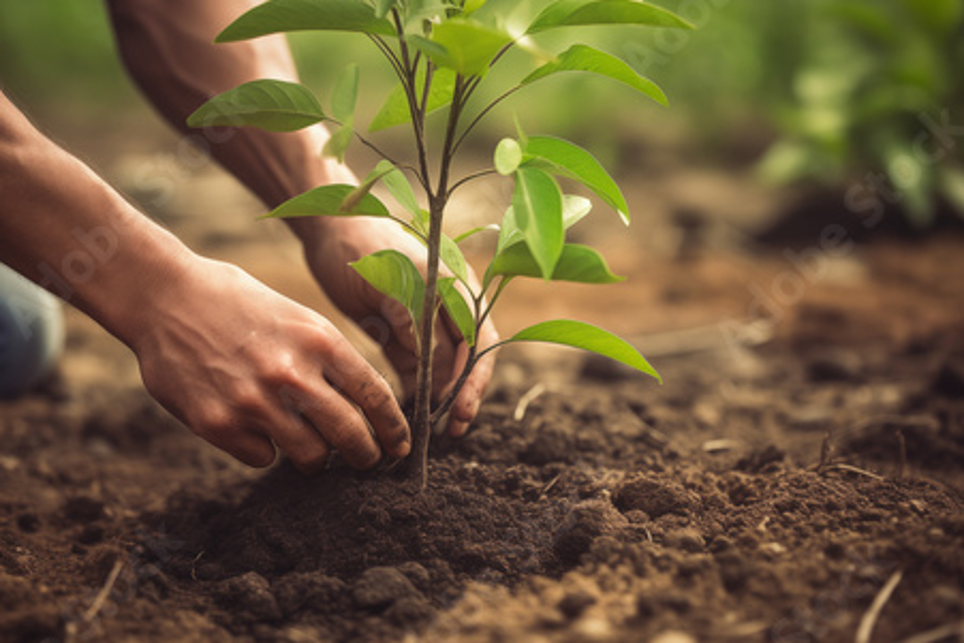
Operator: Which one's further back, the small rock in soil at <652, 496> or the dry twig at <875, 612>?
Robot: small rock in soil
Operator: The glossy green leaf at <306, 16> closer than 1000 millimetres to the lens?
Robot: Yes
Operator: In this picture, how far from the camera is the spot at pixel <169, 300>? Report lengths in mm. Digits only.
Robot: 697
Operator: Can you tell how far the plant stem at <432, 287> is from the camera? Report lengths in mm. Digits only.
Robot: 692
